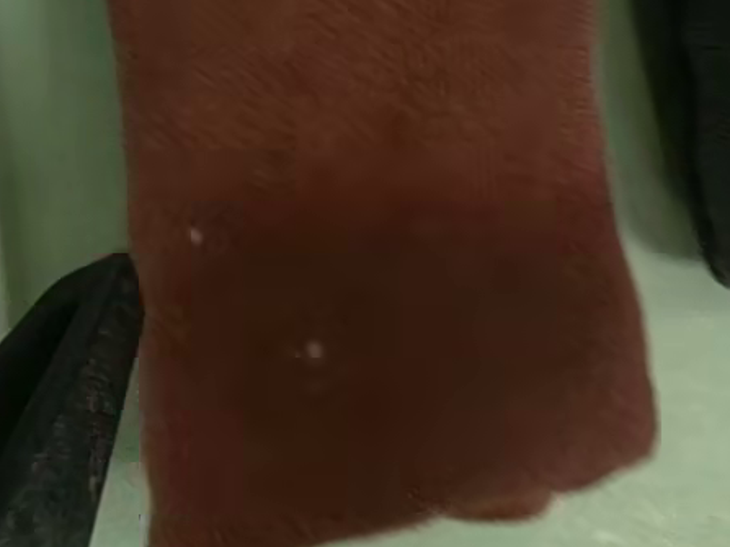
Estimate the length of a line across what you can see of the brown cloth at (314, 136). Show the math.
True size ≈ 6.8 cm
Endpoints: (127, 151), (595, 115)
Apparent size = √((595 − 127)² + (151 − 115)²) = 469 px
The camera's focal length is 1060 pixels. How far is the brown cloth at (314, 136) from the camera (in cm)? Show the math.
Distance = focal length × true size / apparent size = 1060 × 6.8 / 469 = 15.4 cm
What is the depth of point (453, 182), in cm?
14.5
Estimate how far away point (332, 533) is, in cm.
15.3
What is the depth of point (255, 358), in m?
0.149
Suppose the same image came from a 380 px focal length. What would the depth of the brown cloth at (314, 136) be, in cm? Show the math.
Distance = focal length × true size / apparent size = 380 × 6.8 / 469 = 5.5 cm
